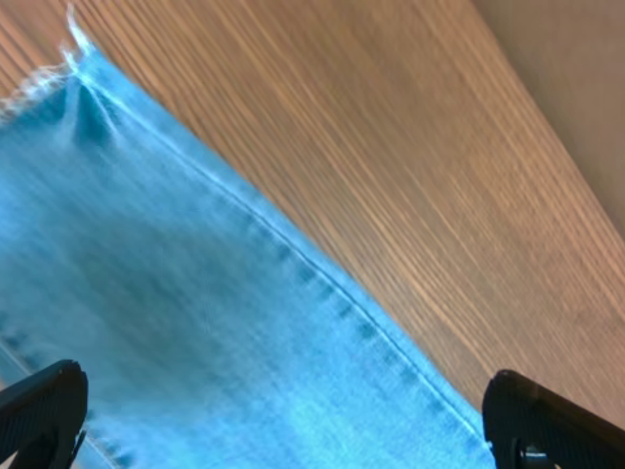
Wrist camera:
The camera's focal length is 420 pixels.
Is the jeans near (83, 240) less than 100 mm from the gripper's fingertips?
no
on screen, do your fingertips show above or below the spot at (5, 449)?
above
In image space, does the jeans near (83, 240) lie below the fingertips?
no
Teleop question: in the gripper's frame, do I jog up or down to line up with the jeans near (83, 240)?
down
